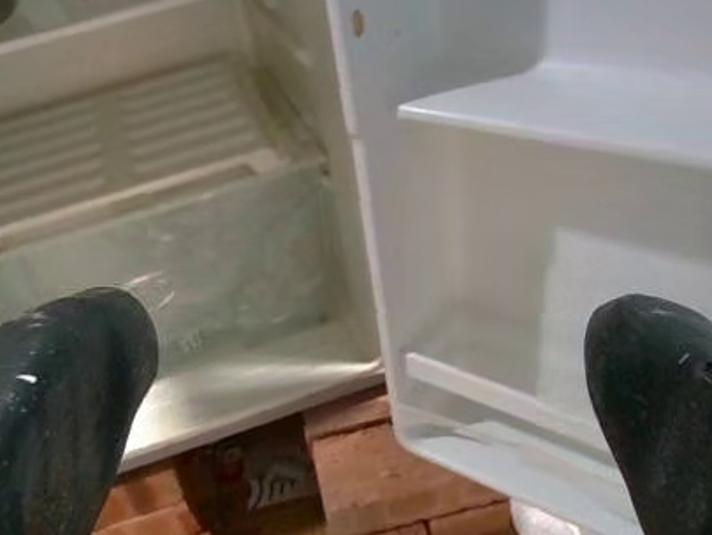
### Find the distance between the bricks at (x=401, y=504) and the camera. Answer in a sentence.
Its depth is about 75.7 cm.

### What distance separates the surface at (x=222, y=403) from the camera? Tell me briefly.
Somewhere near 78.4 cm.

### Find the depth of the surface at (x=686, y=157). Tell me briefly.
Maybe 36.6 cm.

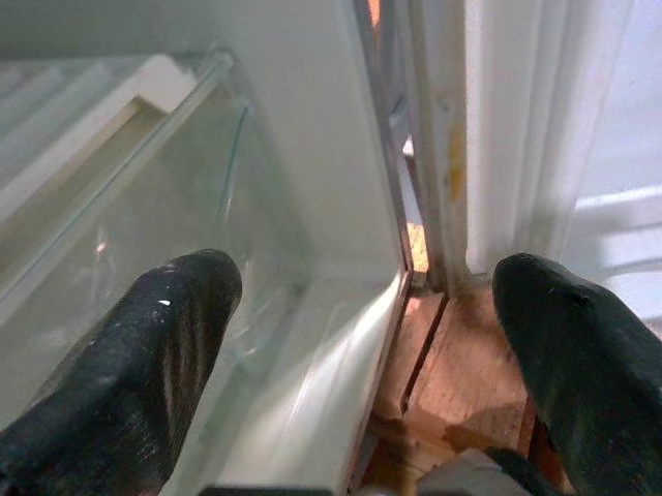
### Find the distance between the surface at (x=413, y=248) and the camera. Answer in a sentence.
Its depth is about 37.8 cm.

### What distance separates the surface at (x=565, y=194) from the camera? Tell me briefly.
Somewhere near 23.1 cm.

### Find the depth of the surface at (x=317, y=276). Tell me briefly.
Maybe 39.2 cm.

